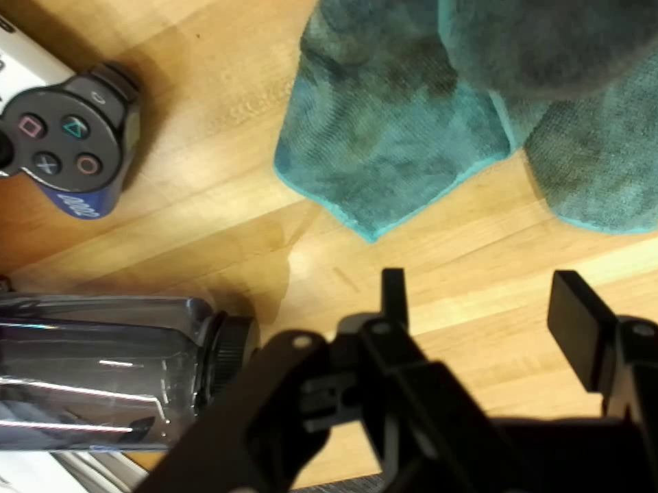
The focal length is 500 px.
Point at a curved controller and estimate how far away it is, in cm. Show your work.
Pixel: (65, 137)
Opposite edges: (2, 177), (52, 56)
Span in the image = sqrt((52 - 2)^2 + (177 - 56)^2) = 131 px
Actual span ≈ 5.6 cm
Distance = focal length * actual span / span in the image = 500 * 5.6 / 131 = 21.4 cm
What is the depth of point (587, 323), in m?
0.14
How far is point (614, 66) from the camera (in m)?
0.10
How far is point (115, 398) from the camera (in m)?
0.27
